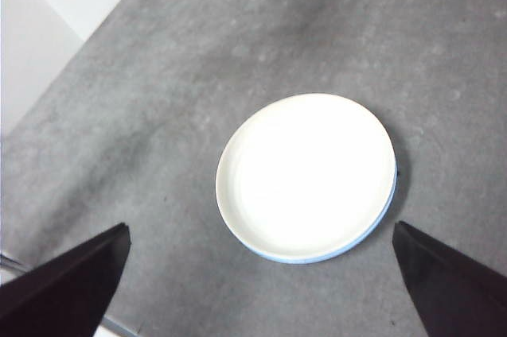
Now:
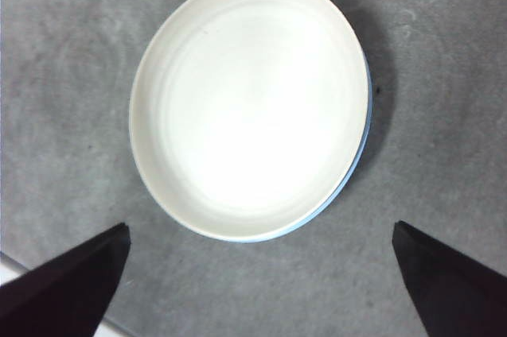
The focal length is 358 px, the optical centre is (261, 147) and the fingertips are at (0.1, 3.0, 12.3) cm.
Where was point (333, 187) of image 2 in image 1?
[364, 229]
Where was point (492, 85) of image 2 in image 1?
[475, 175]
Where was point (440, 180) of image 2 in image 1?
[443, 233]
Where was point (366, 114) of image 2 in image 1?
[392, 180]
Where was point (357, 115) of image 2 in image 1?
[385, 183]
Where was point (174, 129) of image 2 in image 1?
[244, 186]
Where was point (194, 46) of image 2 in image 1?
[269, 132]
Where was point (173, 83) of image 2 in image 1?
[248, 155]
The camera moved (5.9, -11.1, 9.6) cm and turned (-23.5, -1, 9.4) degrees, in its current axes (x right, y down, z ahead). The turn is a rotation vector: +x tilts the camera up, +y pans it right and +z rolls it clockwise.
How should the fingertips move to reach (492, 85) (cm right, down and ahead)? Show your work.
Same point in image 1: (475, 175)
Lens distortion: small
Without the rotation = (475, 175) rotated by (23.5, 1, -9.4) degrees = (490, -17)
Shift in y = -17 - 85 = -102 px
Pixels from centre = -17 - 147 = -164 px
Depth = (focal length * move down - pixels from centre * move ahead) / shift = (358 * (-11.1) - (-164) * 9.6) / (-102) = (-3973.8 - (-1574.4)) / (-102) = -2399.4 / (-102) = 23.5 cm
Right of the camera = (x - centre x) * depth / focal length = (492 - 261) * 23.5 / 358 = 15.2 cm
Down from the camera = (y - centre y) * depth / focal length = (85 - 147) * 23.5 / 358 = -4.1 cm
From the fingertips = (right, down, depth) - fingertips = (15.2, -4.1, 23.5) - (0.1, 3.0, 12.3) = (15.1, -7.1, 11.2) cm
Is that point where the fingertips would close? no
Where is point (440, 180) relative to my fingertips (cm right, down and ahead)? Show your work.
Same point in image 1: (443, 233)
Lens distortion: small
Without the rotation = (443, 233) rotated by (23.5, 1, -9.4) degrees = (451, 53)
Shift in y = 53 - 180 = -127 px
Pixels from centre = 53 - 147 = -94 px
Depth = (focal length * move down - pixels from centre * move ahead) / shift = (358 * (-11.1) - (-94) * 9.6) / (-127) = (-3973.8 - (-902.4)) / (-127) = -3071.4 / (-127) = 24.2 cm
Right of the camera = (x - centre x) * depth / focal length = (440 - 261) * 24.2 / 358 = 12.1 cm
Down from the camera = (y - centre y) * depth / focal length = (180 - 147) * 24.2 / 358 = 2.2 cm
From the fingertips = (right, down, depth) - fingertips = (12.1, 2.2, 24.2) - (0.1, 3.0, 12.3) = (12.0, -0.8, 11.9) cm
Is that point where the fingertips would close? no
